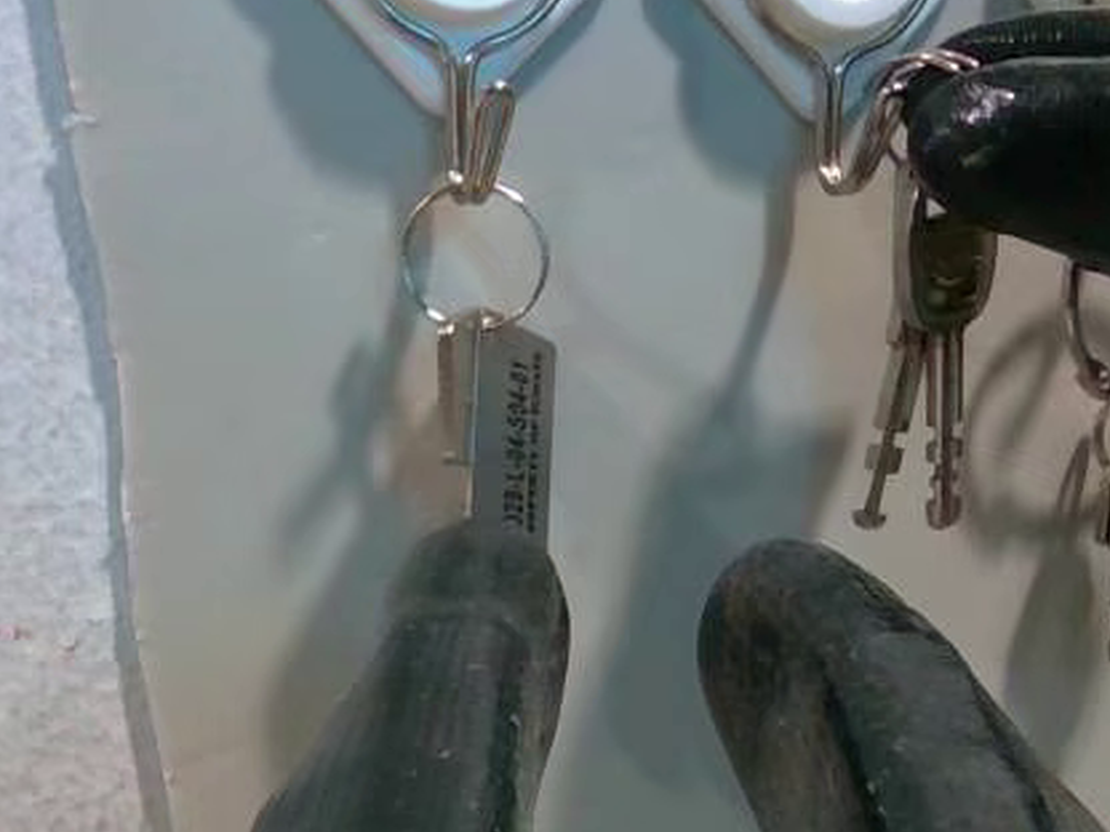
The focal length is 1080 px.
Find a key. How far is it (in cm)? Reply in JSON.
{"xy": [494, 364], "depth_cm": 15.8}
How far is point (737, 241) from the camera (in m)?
0.175
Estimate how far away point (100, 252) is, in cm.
14.7
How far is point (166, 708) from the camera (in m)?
0.164
